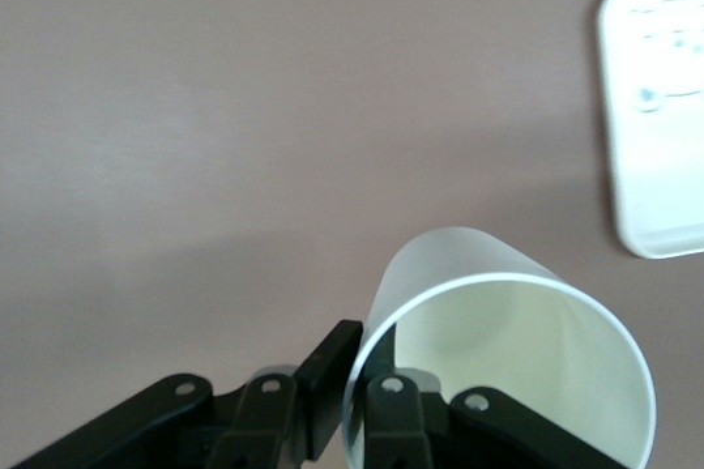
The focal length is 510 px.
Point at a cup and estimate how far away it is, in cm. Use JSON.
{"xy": [481, 318], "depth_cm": 21.8}
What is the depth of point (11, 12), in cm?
35.3
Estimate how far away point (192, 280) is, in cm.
37.7
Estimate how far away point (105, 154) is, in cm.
36.5
